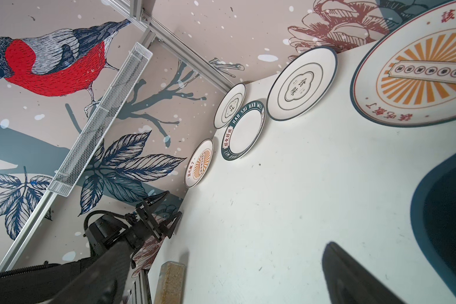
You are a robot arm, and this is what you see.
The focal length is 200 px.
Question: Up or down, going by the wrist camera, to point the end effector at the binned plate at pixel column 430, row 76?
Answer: Up

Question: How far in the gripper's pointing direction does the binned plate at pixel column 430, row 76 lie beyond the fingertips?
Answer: 19.1 cm

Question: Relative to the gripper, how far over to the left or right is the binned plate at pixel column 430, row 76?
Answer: Right 26.1 cm

